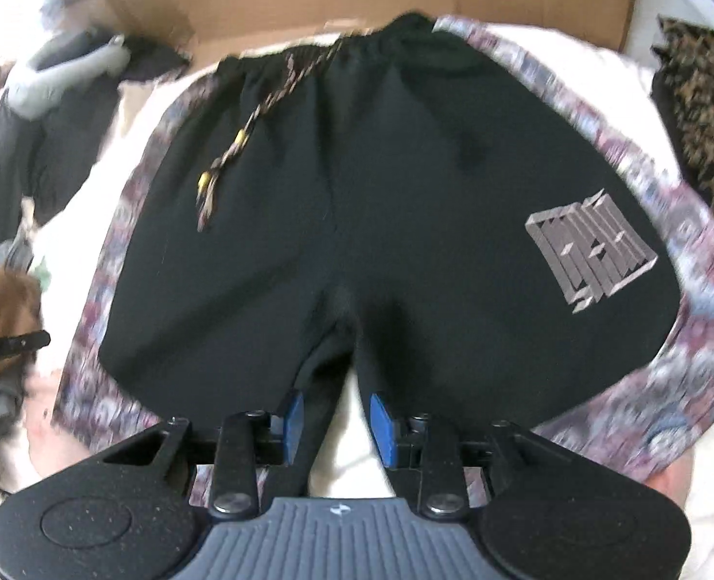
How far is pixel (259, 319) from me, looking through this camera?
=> 27.3cm
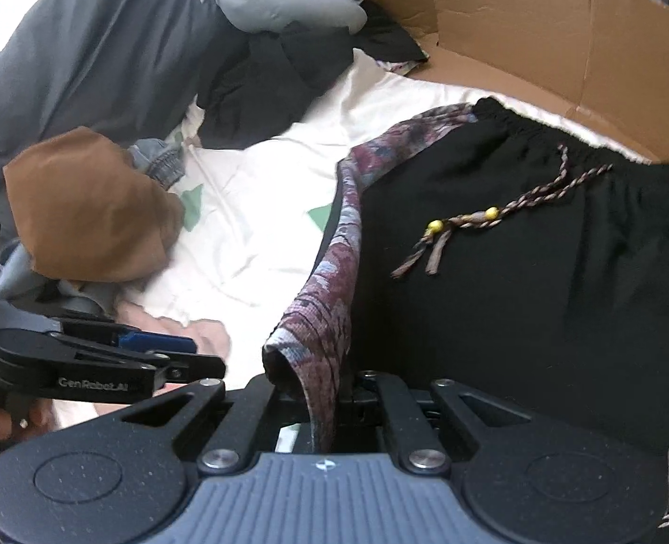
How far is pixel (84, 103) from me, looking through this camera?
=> 45.6cm
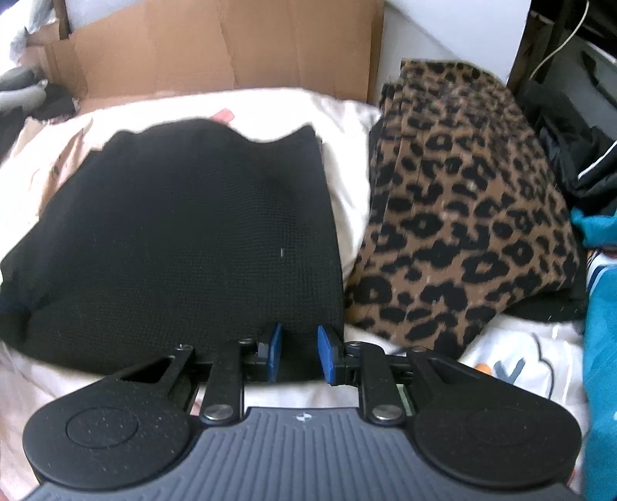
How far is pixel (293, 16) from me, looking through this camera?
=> 28.0cm
